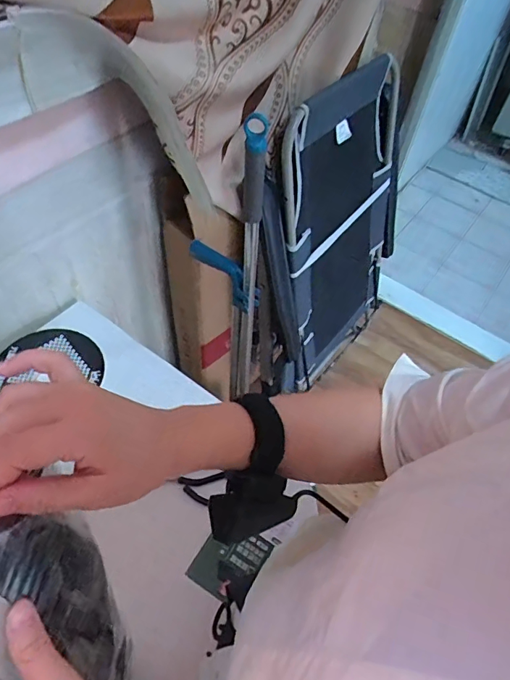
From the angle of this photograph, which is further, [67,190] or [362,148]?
[362,148]

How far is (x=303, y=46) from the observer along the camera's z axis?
83.1cm

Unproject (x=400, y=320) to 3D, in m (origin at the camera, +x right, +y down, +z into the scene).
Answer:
(0.581, -0.076, 1.825)

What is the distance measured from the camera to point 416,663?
0.20 meters

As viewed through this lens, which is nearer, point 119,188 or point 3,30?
point 3,30

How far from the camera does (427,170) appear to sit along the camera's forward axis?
2482mm

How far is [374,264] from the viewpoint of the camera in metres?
1.38

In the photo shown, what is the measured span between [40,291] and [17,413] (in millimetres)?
594

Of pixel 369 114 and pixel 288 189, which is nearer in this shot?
pixel 288 189

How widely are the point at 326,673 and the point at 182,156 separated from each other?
0.64 metres

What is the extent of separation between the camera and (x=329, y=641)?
238 millimetres

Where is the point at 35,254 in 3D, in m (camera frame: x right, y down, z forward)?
(-0.353, -0.137, 0.739)

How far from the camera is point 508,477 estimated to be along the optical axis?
0.23 m

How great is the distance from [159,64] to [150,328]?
2.002 feet

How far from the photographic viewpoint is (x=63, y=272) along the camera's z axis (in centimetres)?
81.8

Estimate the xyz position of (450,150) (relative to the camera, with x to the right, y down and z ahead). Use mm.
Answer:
(1084, -1052, 2546)

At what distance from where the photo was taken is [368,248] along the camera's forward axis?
130.3 cm

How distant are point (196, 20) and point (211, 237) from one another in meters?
0.36

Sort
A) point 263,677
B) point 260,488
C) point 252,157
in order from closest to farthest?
point 263,677, point 260,488, point 252,157

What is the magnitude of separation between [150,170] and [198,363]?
570 millimetres

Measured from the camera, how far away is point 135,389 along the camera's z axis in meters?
0.77

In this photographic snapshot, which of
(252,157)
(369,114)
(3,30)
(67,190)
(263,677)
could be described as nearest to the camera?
(263,677)

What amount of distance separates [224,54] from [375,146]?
1.873 feet
